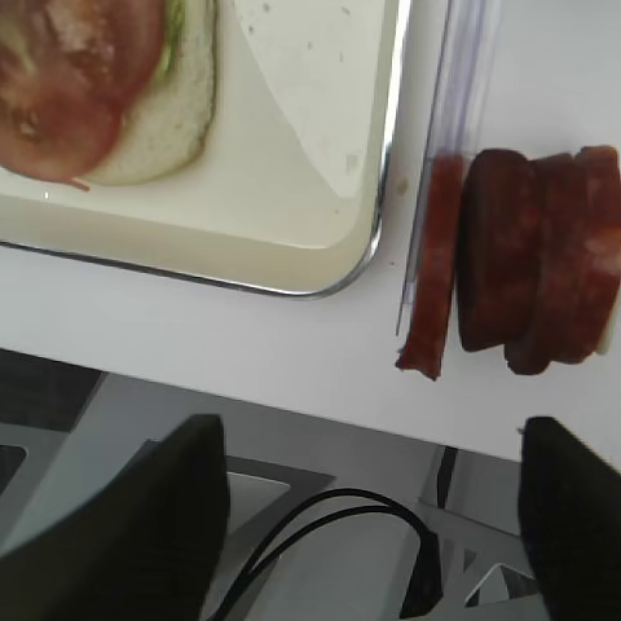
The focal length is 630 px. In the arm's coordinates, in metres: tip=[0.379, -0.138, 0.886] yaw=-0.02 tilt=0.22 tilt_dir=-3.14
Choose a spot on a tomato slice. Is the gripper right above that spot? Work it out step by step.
Tomato slice: pixel (32, 119)
Going straight down, the gripper lands at: (416, 346)
Error right in the image ≈ -0.136 m
Error up in the image ≈ 0.047 m
Image right, in the arm's axes = (cos(yaw), sin(yaw)) = (cos(-0.02), sin(-0.02)) = (1.000, -0.020)
Image up, in the arm's axes = (-sin(yaw), cos(yaw)) = (0.020, 1.000)
Move = error right × image right + error up × image up = -0.136 × (1.000, -0.020) + 0.047 × (0.020, 1.000) = (-0.135, 0.050) m
Goal = tip + move = (0.379, -0.138) + (-0.135, 0.050) = (0.244, -0.088) m
Length of the move = √((-0.135)² + 0.050²) = 0.144 m
Lined up (within 0.02 m)? 0.144 ≥ 0.02, so no
